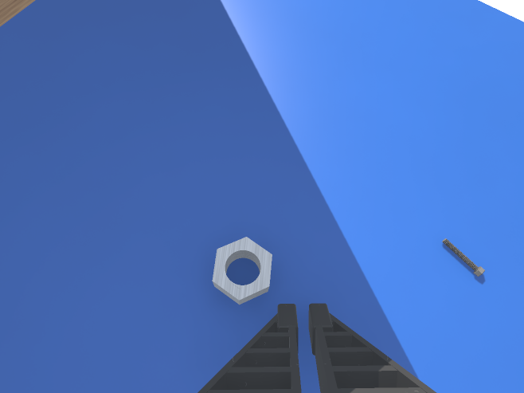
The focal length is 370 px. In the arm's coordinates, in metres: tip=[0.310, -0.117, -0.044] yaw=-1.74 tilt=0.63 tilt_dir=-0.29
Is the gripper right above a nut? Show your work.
Nut: pixel (235, 253)
Going straight down, the gripper lands at: (300, 318)
Error right in the image ≈ -0.032 m
Error up in the image ≈ 0.028 m
Image right, in the arm's axes = (cos(yaw), sin(yaw)) = (cos(-1.74), sin(-1.74)) = (-0.168, -0.986)
Image up, in the arm's axes = (-sin(yaw), cos(yaw)) = (0.986, -0.168)
Move = error right · image right + error up · image up = -0.032 · (-0.168, -0.986) + 0.028 · (0.986, -0.168) = (0.033, 0.027) m
New position = tip + move = (0.310, -0.117) + (0.033, 0.027) = (0.343, -0.090) m
Distance to move = √(0.033² + 0.027²) = 0.043 m
Lined up (within 0.02 m)? 0.043 ≥ 0.02, so no
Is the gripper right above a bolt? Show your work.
Bolt: pixel (464, 258)
Going straight down, the gripper lands at: (300, 318)
Error right in the image ≈ 0.086 m
Error up in the image ≈ 0.030 m
Image right, in the arm's axes = (cos(yaw), sin(yaw)) = (cos(-1.74), sin(-1.74)) = (-0.168, -0.986)
Image up, in the arm's axes = (-sin(yaw), cos(yaw)) = (0.986, -0.168)
Move = error right · image right + error up · image up = 0.086 · (-0.168, -0.986) + 0.030 · (0.986, -0.168) = (0.015, -0.090) m
New position = tip + move = (0.310, -0.117) + (0.015, -0.090) = (0.325, -0.207) m
Distance to move = √(0.015² + (-0.090)²) = 0.091 m
Lined up (within 0.02 m)? 0.091 ≥ 0.02, so no
